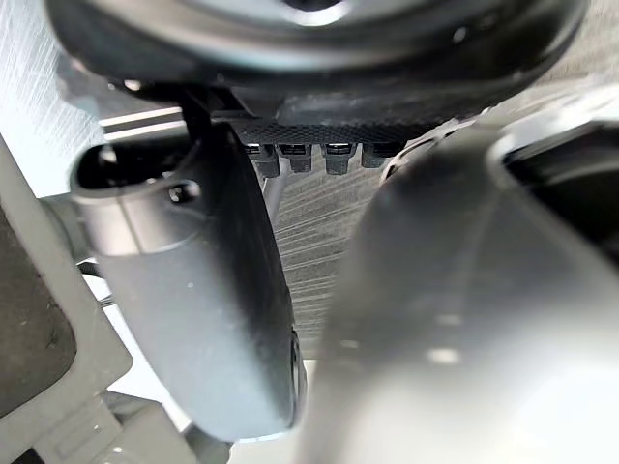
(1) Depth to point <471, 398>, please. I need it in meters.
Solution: 0.116 m
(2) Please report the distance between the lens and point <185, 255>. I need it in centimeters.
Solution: 5.0 cm
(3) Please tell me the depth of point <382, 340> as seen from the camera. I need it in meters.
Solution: 0.140 m
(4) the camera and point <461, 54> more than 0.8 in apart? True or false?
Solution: true
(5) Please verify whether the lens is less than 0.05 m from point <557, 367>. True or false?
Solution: false
